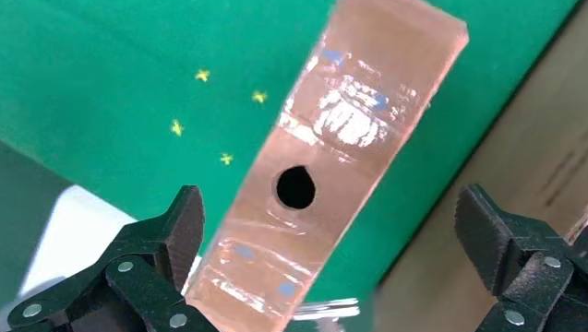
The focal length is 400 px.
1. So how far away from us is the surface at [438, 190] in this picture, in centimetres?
41 centimetres.
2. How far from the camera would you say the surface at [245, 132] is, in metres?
0.42 metres.
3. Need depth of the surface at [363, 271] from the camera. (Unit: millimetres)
448 millimetres.
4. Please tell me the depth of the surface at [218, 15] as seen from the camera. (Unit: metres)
0.39 metres.
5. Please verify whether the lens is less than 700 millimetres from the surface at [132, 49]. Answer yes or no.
Yes.
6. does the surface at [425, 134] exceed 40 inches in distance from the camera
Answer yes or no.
No.
